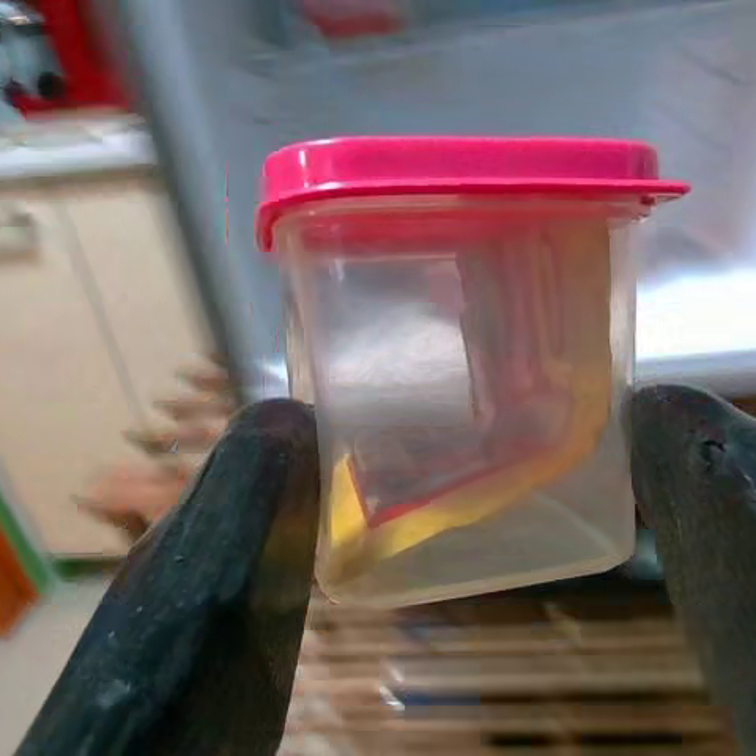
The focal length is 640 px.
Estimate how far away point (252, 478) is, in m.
0.072
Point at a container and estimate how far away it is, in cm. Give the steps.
Position in the image: (470, 410)
Opposite edges: (470, 139), (470, 594)
Span in pixels = 594 − 139 = 455 px
True span ≈ 7.2 cm
Depth = focal length × true span / span in pixels = 640 × 7.2 / 455 = 10.1 cm
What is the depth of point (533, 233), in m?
0.095
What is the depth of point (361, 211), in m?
0.089
